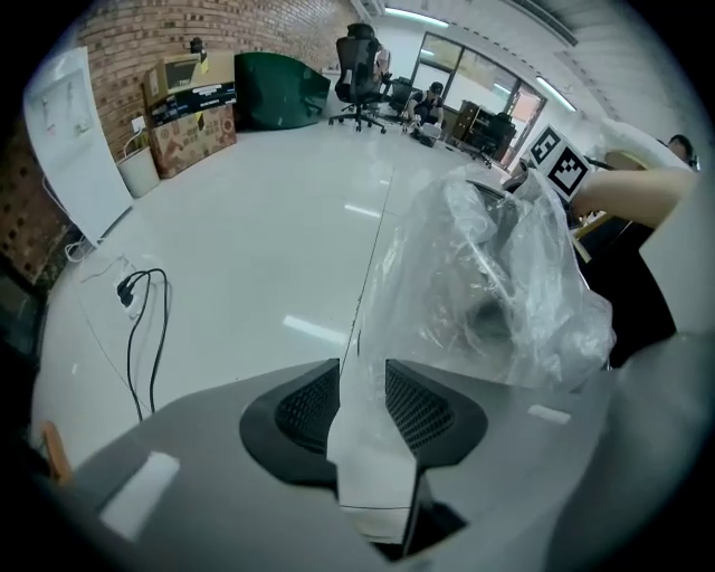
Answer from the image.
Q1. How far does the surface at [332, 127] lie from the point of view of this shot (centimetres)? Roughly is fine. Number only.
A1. 147

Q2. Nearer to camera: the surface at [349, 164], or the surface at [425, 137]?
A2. surface at [349, 164]

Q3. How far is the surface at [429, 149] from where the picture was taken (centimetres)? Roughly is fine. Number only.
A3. 173

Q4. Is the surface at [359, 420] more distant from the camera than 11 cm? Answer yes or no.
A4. Yes.

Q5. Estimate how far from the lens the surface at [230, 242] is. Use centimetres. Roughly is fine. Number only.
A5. 40

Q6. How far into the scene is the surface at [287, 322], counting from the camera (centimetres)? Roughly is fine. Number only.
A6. 32

